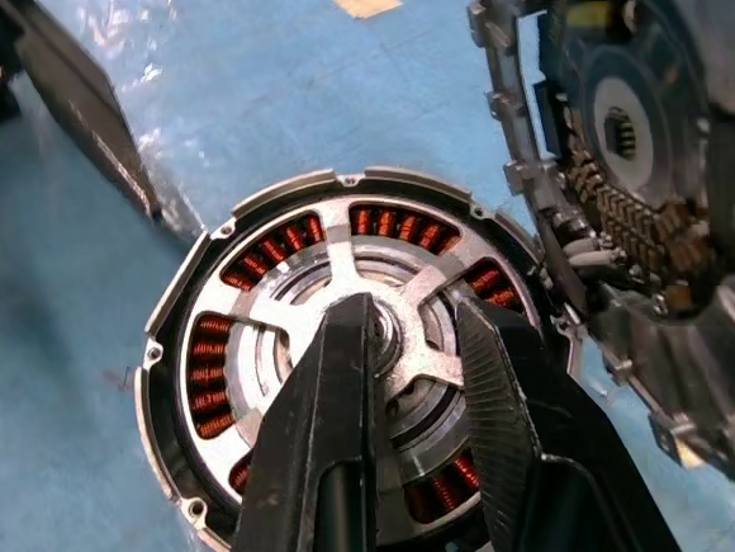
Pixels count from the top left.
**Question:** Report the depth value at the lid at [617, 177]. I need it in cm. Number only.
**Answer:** 7.5

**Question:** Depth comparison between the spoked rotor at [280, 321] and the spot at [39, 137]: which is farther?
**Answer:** spot at [39, 137]

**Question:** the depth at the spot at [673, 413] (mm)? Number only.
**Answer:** 76

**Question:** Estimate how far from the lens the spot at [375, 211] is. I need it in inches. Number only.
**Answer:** 4.5

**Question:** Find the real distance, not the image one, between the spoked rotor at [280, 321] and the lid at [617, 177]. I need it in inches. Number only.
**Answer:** 2.6

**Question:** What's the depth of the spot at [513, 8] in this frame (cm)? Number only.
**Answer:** 7.4

